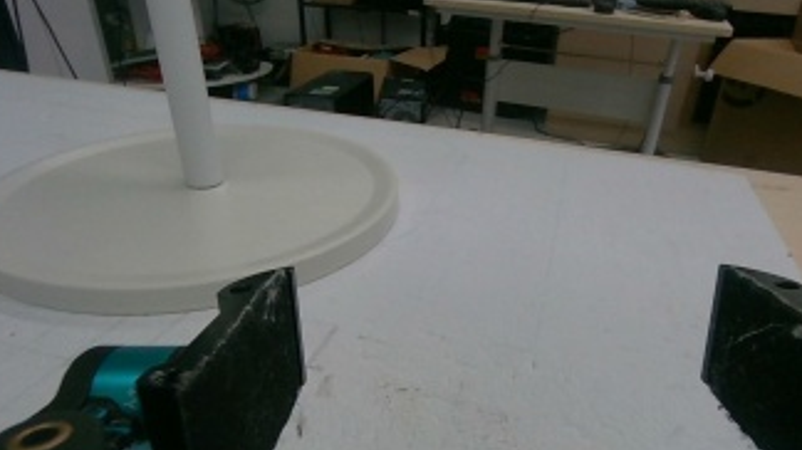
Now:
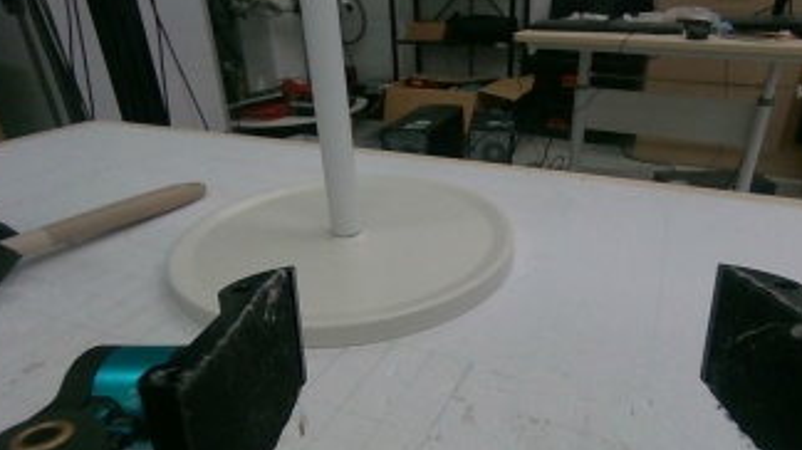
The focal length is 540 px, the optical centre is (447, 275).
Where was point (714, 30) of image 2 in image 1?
[619, 6]
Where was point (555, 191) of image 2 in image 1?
[450, 147]
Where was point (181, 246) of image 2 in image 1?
out of view
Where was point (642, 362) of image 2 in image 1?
[528, 321]
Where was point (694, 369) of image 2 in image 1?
[583, 327]
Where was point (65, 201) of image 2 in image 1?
out of view
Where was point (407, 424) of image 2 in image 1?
hidden
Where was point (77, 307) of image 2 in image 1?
out of view
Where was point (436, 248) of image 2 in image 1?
[308, 201]
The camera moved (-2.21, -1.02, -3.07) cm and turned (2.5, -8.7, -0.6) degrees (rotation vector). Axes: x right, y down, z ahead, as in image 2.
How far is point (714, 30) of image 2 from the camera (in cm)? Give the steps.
Match in image 1: (619, 6)
Lens distortion: small
With the camera's turn undone = (619, 6) rotated by (-2.5, 8.7, 0.6) degrees = (713, 21)
Parallax in y = 21 - 30 = -9 px, too small to triangulate
Estimated depth ≈ 148.6 cm
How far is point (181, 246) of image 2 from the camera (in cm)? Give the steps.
Match in image 1: out of view, so can't triangulate
Estimated depth ≈ 32.2 cm
